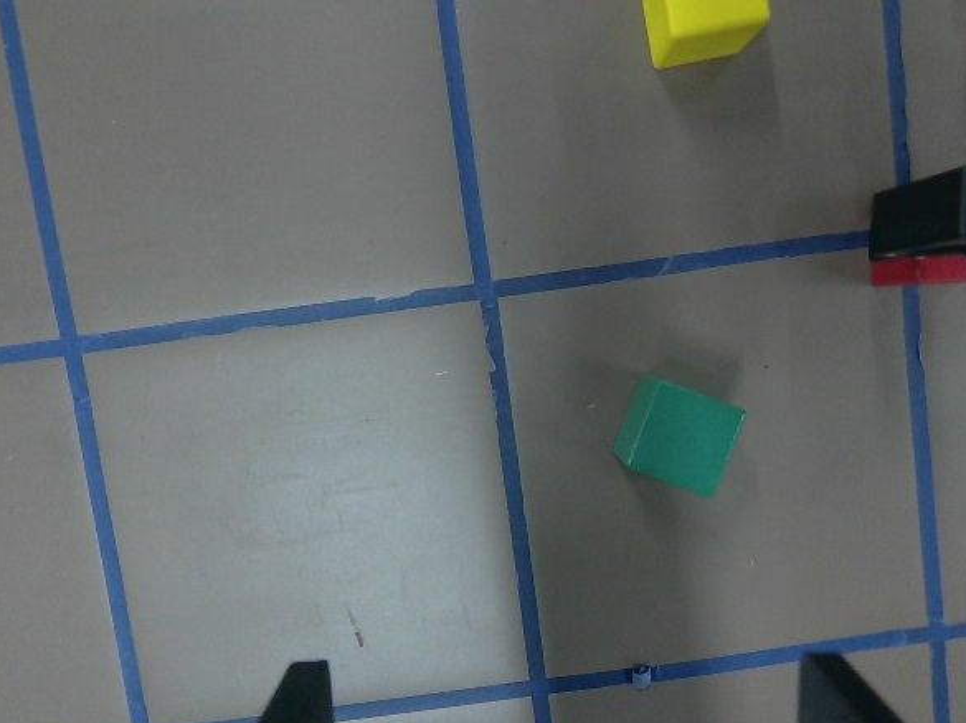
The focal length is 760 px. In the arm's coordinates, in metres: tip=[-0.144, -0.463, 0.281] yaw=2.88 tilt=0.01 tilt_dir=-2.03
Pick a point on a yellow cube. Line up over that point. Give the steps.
Yellow cube: pixel (691, 32)
Spot straight below the gripper: (520, 450)
Error right in the picture ~ 0.085 m
Error up in the picture ~ 0.215 m
Picture right, in the arm's axes = (cos(yaw), sin(yaw)) = (cos(2.88), sin(2.88)) = (-0.966, 0.259)
Picture up, in the arm's axes = (-sin(yaw), cos(yaw)) = (-0.259, -0.966)
Move = error right * picture right + error up * picture up = 0.085 * (-0.966, 0.259) + 0.215 * (-0.259, -0.966) = (-0.138, -0.186) m
New position = tip + move = (-0.144, -0.463) + (-0.138, -0.186) = (-0.282, -0.649) m
Length of the move = sqrt((-0.138)**2 + (-0.186)**2) = 0.232 m
Already lined up (within 0.02 m)? 0.232 >= 0.02, so no
